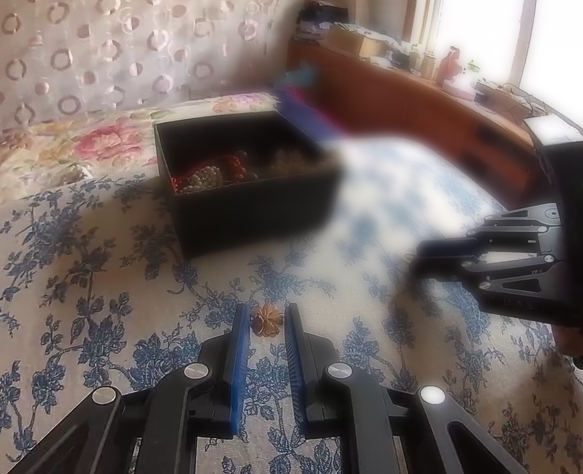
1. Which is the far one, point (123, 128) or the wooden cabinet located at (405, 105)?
the wooden cabinet located at (405, 105)
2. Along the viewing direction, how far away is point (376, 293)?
about 0.211 m
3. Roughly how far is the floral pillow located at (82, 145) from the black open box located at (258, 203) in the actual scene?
about 1.048 m
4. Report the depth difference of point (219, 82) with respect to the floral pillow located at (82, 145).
about 1.003 m
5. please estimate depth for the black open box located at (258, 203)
about 0.204 m
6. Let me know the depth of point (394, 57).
about 1.524 m
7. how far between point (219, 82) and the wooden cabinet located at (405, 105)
about 1.273 m
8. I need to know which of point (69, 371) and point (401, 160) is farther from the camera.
point (401, 160)
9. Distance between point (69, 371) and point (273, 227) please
about 0.174 m
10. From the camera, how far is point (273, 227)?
about 0.227 m
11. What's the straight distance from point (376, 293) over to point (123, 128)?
about 1.147 m
